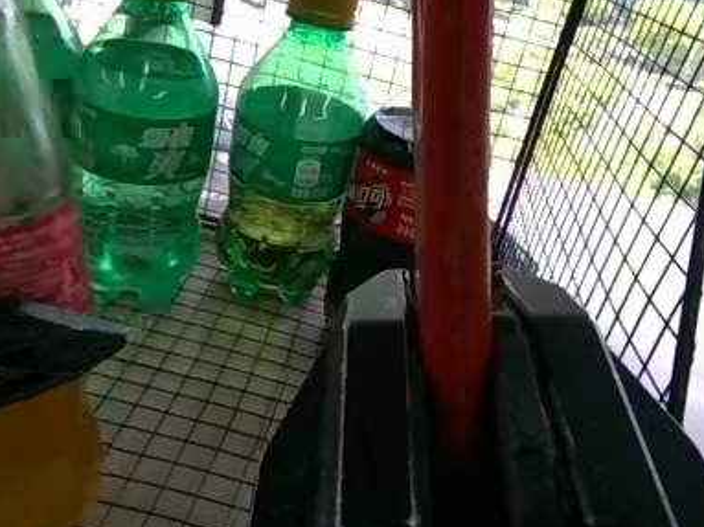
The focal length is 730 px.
Input: distance the spot at (293, 133) and the spot at (151, 32)
Give it in centimeters. Leave out the unit.
Output: 7.2
Input: Which is further off, the spot at (164, 494) or the spot at (293, 133)?
Output: spot at (293, 133)
Input: Range to the spot at (368, 188), in centimeters? Leave out the unit.
Output: 32.9
Input: Work out how far the spot at (311, 61) is from the camera's viewpoint. Give it in centimeters. Leave out the unit.
Output: 32.0
